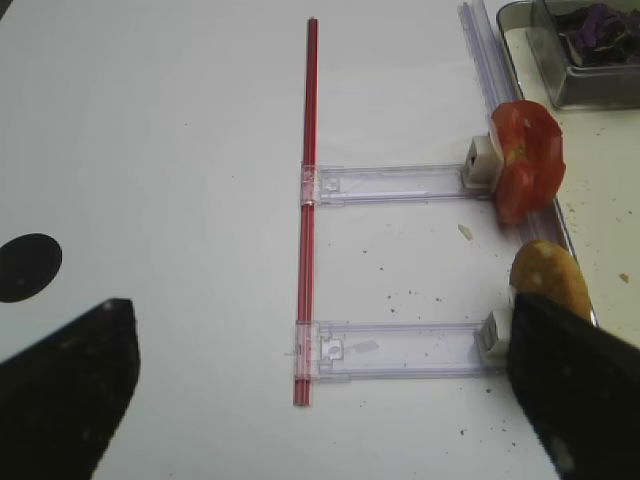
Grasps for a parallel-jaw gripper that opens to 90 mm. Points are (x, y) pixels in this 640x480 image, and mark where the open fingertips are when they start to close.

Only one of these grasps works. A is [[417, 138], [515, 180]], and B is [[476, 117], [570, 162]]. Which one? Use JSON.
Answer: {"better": "B", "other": "finger_hits_object"}

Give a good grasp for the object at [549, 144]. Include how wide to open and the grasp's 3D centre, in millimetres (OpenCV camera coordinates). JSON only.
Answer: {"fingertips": [[468, 139], [564, 203]], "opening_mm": 85, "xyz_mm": [144, -36, 367]}

